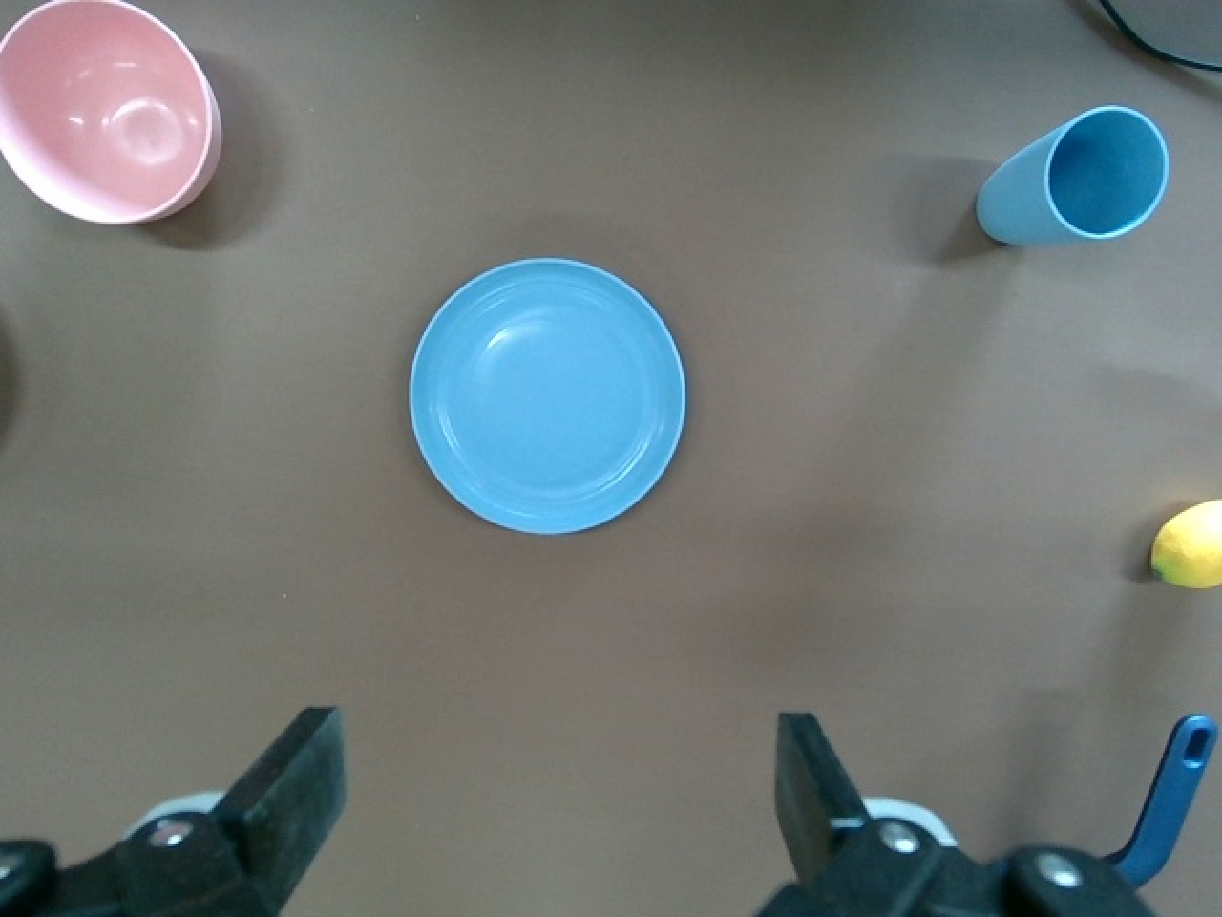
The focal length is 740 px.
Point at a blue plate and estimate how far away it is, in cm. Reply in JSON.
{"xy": [545, 392], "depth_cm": 55.2}
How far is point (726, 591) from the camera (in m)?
0.58
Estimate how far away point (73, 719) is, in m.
0.57
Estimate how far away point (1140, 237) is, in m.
0.56
